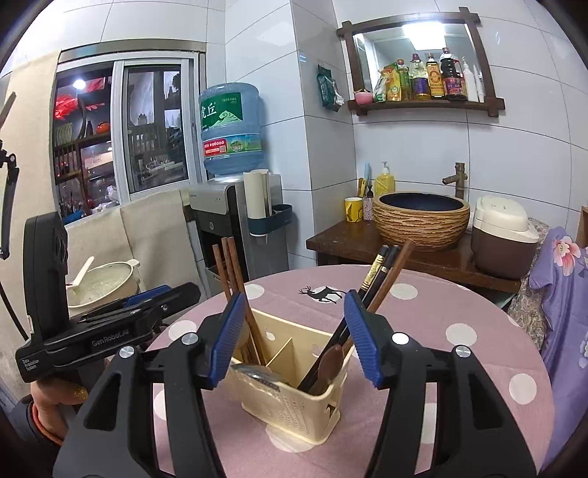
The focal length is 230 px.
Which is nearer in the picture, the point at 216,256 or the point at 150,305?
the point at 150,305

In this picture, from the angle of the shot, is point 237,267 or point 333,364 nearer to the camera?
point 333,364

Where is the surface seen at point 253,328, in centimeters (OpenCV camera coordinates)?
(-4.9, 10.7, 24.8)

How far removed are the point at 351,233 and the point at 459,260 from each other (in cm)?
45.2

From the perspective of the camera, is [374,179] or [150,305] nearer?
[150,305]

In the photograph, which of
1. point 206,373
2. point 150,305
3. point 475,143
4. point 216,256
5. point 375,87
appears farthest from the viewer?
point 375,87

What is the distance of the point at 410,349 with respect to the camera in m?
0.07

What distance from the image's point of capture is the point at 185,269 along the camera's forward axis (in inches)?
40.14

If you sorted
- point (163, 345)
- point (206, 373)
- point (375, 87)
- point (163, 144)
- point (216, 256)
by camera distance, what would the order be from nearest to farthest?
1. point (206, 373)
2. point (216, 256)
3. point (163, 345)
4. point (375, 87)
5. point (163, 144)

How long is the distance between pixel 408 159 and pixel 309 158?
0.49 m

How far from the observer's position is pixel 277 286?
0.58 metres

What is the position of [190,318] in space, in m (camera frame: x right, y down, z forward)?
(-0.244, 0.189, 0.466)

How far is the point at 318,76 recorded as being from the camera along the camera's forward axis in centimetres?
78.4

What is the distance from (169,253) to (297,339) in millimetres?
926

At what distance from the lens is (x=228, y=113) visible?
0.74 m

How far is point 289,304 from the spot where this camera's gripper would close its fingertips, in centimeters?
39.1

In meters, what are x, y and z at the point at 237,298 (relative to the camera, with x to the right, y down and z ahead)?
(-0.030, 0.033, 0.115)

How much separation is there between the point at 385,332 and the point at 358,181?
45.14 inches

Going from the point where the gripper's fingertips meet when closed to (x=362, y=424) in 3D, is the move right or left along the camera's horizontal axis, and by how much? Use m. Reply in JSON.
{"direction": "right", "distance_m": 0.088}

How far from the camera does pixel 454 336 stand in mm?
319

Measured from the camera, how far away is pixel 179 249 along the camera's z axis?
977mm

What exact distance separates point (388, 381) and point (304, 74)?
3.173 ft

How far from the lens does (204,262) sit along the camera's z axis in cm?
109.1

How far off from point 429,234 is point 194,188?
0.94 metres

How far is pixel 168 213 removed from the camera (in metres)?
0.92

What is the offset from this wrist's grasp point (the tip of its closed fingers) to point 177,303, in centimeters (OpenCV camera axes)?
(-9.1, 1.4, 2.2)

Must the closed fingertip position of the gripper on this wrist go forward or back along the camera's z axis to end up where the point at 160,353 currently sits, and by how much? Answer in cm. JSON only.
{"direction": "back", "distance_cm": 5.5}
